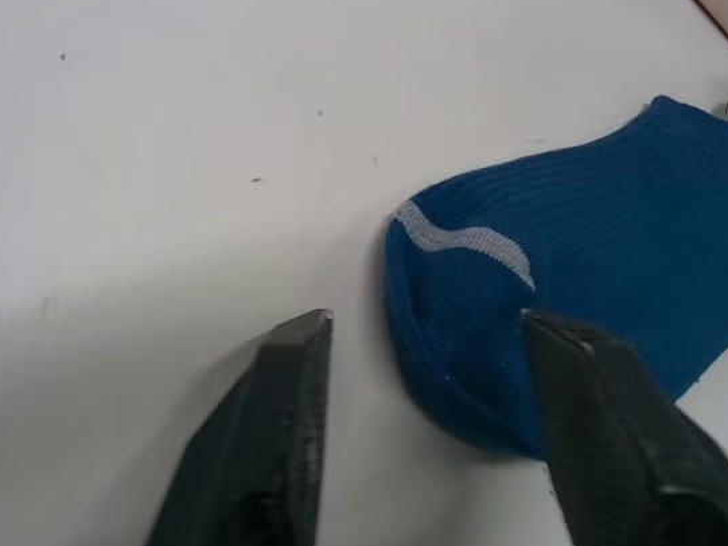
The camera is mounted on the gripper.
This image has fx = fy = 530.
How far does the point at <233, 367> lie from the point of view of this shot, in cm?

The point at <233, 367> is at a depth of 9.6 cm.

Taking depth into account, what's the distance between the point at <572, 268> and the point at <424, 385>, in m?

A straight line from the point at <572, 268> to the point at <424, 385> would be 0.054 m long.

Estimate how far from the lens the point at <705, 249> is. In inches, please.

Looking through the camera, the point at <705, 249> is about 6.4 in away.

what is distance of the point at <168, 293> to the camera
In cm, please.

The estimated depth of the point at <168, 293> from the camera is 9.7 cm.

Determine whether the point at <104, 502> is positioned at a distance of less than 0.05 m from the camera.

nope

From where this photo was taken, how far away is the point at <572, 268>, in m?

From where the picture was taken, the point at <572, 268> is about 0.131 m away.

